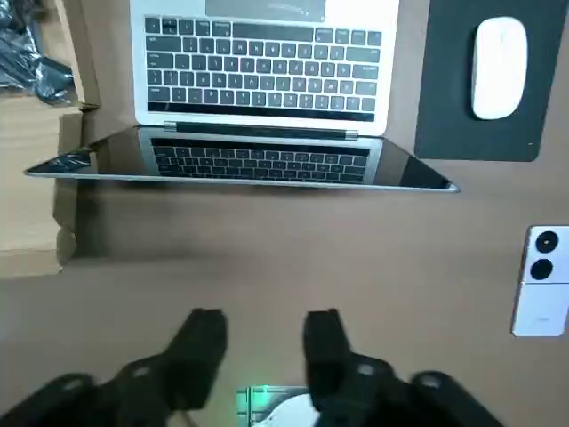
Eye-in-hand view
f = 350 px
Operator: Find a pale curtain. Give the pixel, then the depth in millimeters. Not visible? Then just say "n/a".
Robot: n/a
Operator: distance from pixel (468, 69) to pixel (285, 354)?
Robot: roughly 447 millimeters
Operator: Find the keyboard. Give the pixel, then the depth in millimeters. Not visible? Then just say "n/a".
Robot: (263, 69), 404 millimeters
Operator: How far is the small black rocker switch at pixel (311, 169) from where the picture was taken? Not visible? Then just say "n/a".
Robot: n/a
